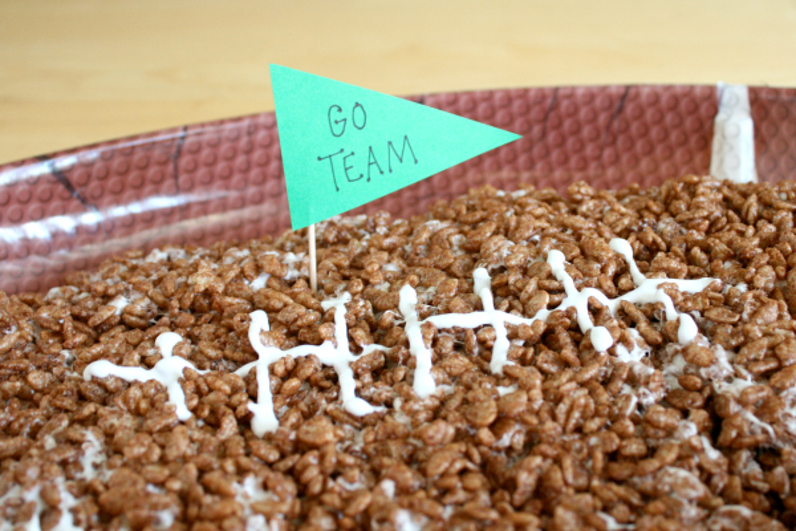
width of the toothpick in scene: 0.2 cm.
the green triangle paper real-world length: 6.1 cm.
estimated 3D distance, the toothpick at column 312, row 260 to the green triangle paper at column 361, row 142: 3.4 cm.
